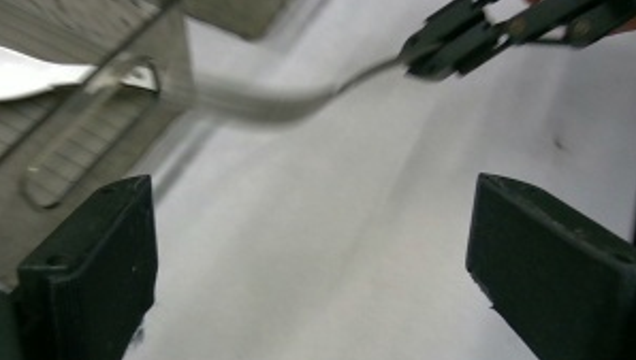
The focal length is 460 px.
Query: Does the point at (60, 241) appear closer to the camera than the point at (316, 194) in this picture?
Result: yes
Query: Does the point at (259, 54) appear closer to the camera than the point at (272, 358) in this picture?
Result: no
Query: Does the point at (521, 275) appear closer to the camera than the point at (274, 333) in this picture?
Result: yes
